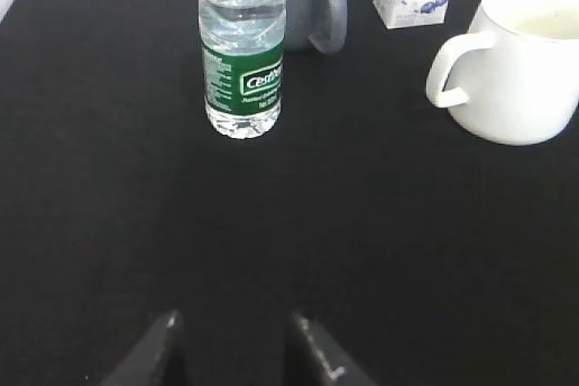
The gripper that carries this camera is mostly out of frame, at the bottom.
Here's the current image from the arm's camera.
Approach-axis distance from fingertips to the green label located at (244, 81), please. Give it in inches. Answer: The green label located at (244, 81): 11 in.
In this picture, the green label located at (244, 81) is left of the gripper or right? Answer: Should be right.
